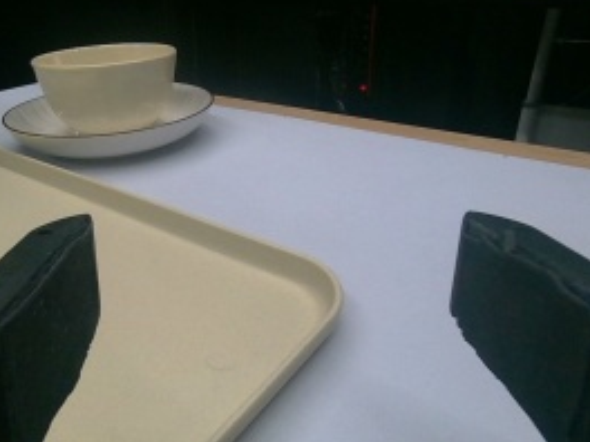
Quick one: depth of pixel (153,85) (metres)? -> Somewhere near 0.383 m.
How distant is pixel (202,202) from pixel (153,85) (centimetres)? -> About 13.6 cm, straight-line.
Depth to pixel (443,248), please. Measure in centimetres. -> 26.4 cm from the camera.
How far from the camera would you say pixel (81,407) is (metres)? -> Roughly 0.160 m.
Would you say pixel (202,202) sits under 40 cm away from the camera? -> Yes.
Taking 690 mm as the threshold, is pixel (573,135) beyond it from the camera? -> Yes.
